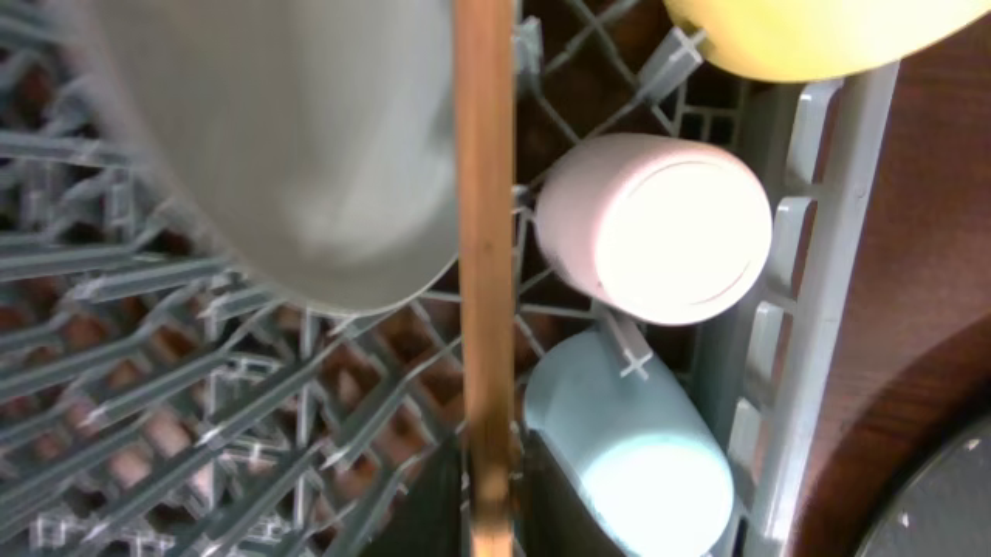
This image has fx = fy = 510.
side shift to align with the cup seen at (652, 201): right: 0.05 m
end effector lateral offset to the yellow bowl seen at (776, 39): right: 0.08 m
Up/down to aim the jaws at the cup seen at (652, 201) (camera frame): up
required vertical TCP shift to the yellow bowl seen at (776, 39), wrist frame: up: 0.07 m
axial distance tip to the yellow bowl seen at (776, 39): 0.08 m
